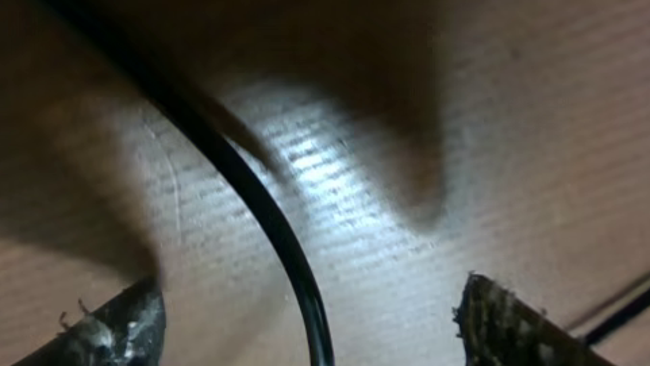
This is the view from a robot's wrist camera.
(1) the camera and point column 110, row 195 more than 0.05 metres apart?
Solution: Yes.
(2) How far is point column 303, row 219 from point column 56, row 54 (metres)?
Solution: 0.056 metres.
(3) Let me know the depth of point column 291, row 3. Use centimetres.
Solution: 6.7 centimetres.
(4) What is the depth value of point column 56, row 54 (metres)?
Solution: 0.065 metres.
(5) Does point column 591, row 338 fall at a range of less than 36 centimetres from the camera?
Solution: Yes.
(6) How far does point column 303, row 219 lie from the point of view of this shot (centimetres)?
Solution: 9.6 centimetres.
